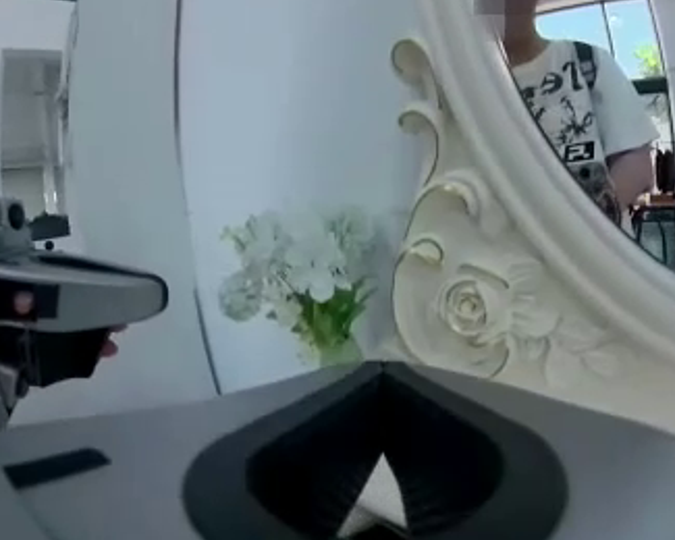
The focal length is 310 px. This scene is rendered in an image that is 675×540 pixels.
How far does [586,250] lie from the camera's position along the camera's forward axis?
0.553 feet

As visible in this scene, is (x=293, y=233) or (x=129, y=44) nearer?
(x=293, y=233)

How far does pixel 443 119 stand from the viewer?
0.219 meters

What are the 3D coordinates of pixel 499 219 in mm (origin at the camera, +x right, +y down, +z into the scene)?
(121, -35, 213)

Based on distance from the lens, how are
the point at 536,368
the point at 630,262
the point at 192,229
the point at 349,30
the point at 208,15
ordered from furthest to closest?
the point at 192,229
the point at 208,15
the point at 349,30
the point at 536,368
the point at 630,262

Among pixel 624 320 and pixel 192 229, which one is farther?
pixel 192 229

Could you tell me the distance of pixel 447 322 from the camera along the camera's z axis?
9.92 inches

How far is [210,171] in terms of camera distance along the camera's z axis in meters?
0.624

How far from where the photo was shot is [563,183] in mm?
168

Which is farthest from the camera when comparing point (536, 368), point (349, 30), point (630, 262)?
point (349, 30)

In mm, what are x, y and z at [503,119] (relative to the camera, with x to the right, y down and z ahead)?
(114, -102, 179)

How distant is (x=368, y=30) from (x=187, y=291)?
73.8 centimetres

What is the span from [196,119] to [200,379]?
670mm

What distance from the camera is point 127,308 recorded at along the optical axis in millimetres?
180

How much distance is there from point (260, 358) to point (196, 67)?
25.62 inches

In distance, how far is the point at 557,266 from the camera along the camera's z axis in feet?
0.615

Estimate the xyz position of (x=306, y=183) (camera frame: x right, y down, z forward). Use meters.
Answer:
(-0.046, -0.120, 0.431)

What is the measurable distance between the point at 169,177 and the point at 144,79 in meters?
0.247

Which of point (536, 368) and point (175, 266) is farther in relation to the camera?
point (175, 266)

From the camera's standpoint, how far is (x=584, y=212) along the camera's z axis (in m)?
0.164

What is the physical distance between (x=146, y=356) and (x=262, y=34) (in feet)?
2.498

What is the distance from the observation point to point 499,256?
0.223 metres

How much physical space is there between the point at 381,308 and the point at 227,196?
0.408 meters
